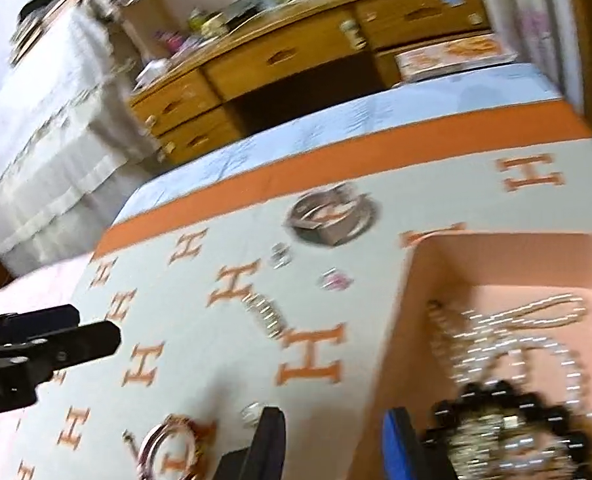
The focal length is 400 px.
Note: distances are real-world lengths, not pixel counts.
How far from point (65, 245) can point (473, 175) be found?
1.936 meters

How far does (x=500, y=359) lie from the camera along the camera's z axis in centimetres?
18.9

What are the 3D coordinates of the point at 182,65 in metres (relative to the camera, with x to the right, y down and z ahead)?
(-0.387, -0.602, 1.239)

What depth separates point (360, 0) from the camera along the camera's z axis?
93.4 cm

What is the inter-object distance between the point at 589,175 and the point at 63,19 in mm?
1733

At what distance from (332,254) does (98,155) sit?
1.366 meters

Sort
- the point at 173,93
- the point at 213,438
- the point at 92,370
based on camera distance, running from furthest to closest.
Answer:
1. the point at 173,93
2. the point at 92,370
3. the point at 213,438

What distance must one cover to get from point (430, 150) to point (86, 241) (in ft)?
5.749

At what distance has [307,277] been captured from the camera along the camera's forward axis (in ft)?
1.020

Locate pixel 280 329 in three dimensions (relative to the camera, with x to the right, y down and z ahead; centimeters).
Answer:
(-1.1, 6.4, 28.4)

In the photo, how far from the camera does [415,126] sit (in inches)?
15.87

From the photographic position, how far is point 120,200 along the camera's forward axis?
59.51 inches

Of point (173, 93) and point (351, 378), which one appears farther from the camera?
point (173, 93)

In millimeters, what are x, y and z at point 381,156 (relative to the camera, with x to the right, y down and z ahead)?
(83, -85, 387)

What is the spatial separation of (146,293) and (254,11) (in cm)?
145.0

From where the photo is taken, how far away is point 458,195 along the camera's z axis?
298 mm

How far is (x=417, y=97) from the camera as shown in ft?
1.489

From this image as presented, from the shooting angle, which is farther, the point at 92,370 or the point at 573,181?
the point at 92,370

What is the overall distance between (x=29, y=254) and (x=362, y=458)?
2331 millimetres

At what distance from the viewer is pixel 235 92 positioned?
122.1 centimetres

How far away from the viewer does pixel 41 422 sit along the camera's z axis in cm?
36.2

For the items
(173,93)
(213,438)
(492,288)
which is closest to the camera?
(492,288)

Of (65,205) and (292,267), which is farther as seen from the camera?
(65,205)
